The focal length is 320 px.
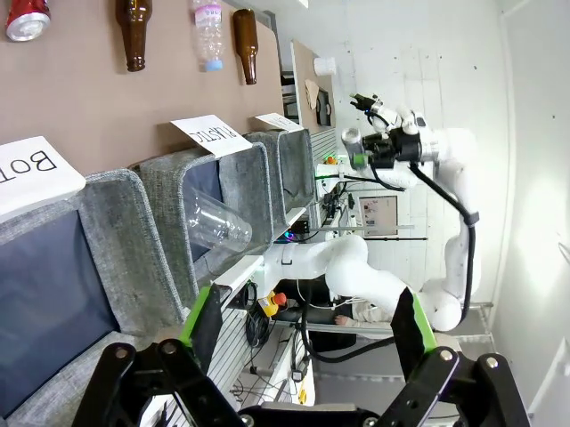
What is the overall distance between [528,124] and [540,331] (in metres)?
1.649

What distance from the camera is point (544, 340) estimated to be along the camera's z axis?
184.6 centimetres

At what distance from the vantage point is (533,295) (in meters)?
2.077

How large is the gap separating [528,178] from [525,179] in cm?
6.0

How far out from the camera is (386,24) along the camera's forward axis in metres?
2.098

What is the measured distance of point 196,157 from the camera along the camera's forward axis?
1.409 ft

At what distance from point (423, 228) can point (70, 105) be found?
2.756m

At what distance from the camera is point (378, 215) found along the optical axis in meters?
2.414

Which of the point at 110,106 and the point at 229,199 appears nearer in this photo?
the point at 110,106

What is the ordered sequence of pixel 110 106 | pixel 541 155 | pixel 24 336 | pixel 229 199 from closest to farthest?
1. pixel 24 336
2. pixel 110 106
3. pixel 229 199
4. pixel 541 155

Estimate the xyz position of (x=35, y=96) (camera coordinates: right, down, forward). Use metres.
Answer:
(-0.296, -0.154, 0.262)

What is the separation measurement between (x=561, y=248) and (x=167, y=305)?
8.012ft

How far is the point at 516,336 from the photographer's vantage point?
2.351m

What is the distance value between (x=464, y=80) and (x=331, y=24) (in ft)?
3.809

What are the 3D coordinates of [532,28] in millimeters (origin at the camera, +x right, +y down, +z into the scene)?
(1742, -1462, 1496)

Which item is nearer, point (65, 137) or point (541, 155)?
point (65, 137)

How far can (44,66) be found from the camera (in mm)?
265

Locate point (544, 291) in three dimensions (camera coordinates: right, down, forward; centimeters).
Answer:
(196.5, 47.9, 191.7)

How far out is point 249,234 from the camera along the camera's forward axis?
635 mm

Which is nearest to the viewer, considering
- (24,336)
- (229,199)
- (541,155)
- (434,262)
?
(24,336)

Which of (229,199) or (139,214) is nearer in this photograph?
(139,214)

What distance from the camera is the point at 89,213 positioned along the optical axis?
331 mm

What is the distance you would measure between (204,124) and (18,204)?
36.6cm
